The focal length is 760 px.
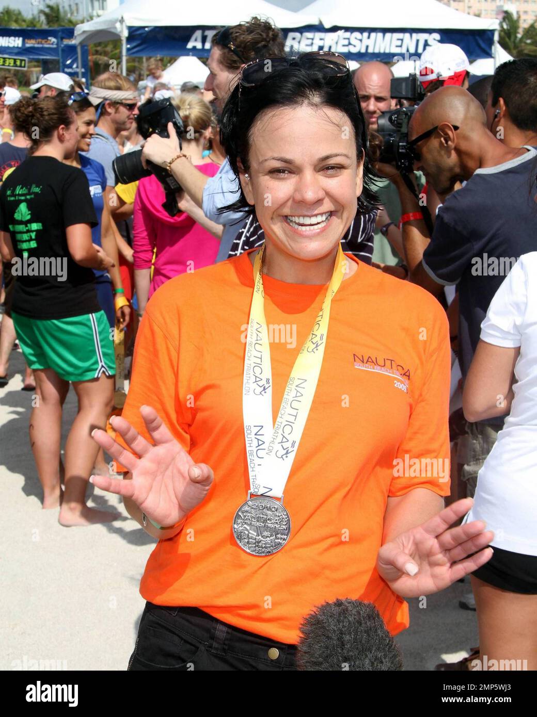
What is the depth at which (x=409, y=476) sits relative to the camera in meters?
1.77

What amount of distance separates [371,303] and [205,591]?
2.44 feet

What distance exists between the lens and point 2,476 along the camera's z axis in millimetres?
5418

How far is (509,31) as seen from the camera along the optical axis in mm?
66250

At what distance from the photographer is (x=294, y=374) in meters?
1.69

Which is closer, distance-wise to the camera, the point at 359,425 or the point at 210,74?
the point at 359,425

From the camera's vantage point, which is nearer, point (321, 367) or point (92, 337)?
point (321, 367)

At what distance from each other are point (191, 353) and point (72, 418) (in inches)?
196

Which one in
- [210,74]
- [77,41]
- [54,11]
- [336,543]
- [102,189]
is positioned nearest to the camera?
[336,543]

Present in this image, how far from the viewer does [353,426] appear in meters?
1.65

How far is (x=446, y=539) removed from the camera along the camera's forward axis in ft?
4.97

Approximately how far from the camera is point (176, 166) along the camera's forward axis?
357 cm

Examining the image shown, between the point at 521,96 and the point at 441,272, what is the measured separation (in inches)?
33.3

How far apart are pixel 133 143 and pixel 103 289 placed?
537 centimetres

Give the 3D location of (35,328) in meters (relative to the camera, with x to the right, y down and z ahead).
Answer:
(-1.41, -0.18, 4.62)

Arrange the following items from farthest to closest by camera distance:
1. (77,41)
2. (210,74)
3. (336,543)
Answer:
(77,41)
(210,74)
(336,543)

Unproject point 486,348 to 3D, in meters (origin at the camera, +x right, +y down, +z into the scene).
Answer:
(0.62, -0.03, 2.17)

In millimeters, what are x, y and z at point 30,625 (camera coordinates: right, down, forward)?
(-1141, 1283, 3658)

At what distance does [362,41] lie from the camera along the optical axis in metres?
11.4

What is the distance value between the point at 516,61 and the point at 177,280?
93.2 inches

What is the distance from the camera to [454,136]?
10.4 feet

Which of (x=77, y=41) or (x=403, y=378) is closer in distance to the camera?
(x=403, y=378)

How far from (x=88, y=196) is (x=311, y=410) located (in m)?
3.18
